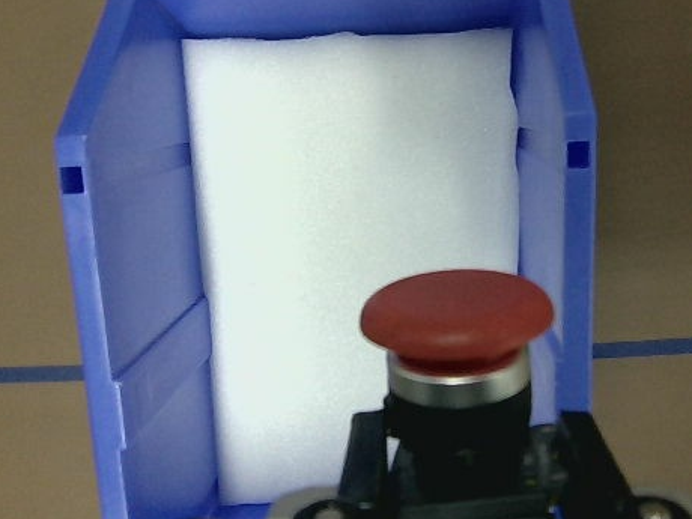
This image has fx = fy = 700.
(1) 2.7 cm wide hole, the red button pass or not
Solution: no
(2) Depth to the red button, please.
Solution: The camera is 13.8 cm from the red button.
